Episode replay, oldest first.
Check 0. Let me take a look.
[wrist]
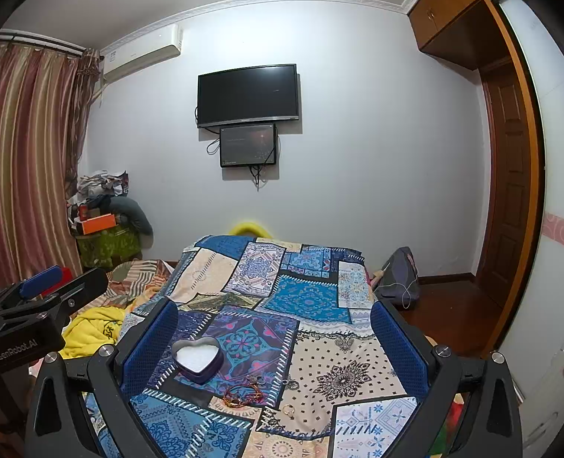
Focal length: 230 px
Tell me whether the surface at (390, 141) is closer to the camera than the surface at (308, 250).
No.

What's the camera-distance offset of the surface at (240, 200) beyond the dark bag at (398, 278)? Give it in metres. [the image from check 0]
0.22m.

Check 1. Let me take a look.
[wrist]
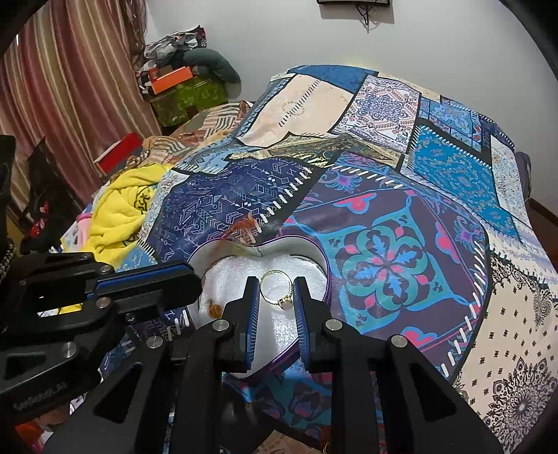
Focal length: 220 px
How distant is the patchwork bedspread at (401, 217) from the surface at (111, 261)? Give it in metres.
0.46m.

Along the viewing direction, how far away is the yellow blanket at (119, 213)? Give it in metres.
0.37m.

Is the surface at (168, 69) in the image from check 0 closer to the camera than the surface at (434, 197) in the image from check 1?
No.

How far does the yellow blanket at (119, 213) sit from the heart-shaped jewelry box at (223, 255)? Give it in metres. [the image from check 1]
0.36m.

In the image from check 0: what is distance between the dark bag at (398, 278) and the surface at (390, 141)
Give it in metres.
0.97m.

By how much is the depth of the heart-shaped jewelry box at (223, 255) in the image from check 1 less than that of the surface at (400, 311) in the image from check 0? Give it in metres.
1.20m.

